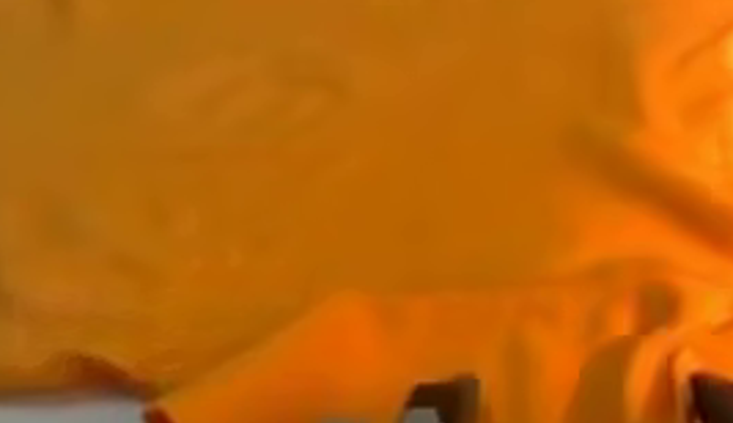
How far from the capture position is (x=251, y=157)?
1.263 ft

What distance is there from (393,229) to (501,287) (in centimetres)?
5.8

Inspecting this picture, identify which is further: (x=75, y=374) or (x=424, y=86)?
(x=424, y=86)

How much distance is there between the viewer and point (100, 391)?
0.924 feet

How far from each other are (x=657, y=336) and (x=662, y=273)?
3.5 centimetres

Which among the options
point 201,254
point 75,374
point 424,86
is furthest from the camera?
point 424,86

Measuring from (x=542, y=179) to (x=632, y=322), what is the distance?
0.093 meters

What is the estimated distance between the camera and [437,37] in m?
0.464

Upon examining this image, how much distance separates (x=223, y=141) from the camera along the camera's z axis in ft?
1.318

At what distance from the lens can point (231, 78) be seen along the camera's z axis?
459 mm

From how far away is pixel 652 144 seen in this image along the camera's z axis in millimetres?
322

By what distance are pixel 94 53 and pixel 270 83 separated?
128 mm

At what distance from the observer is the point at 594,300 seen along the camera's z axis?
0.255 meters

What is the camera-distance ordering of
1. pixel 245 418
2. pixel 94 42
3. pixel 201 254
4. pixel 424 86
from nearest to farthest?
1. pixel 245 418
2. pixel 201 254
3. pixel 424 86
4. pixel 94 42

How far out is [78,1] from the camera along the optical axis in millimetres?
600

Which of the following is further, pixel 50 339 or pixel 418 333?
pixel 50 339

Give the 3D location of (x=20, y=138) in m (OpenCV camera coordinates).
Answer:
(-0.150, -0.033, 0.441)

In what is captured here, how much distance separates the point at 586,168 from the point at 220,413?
161 millimetres

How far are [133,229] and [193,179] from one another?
0.036 m

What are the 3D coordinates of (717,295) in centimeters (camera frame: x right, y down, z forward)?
(10.1, 2.4, 24.9)

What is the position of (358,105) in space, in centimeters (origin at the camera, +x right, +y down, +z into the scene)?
(-0.2, -4.7, 40.9)

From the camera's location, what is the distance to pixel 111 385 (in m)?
0.282
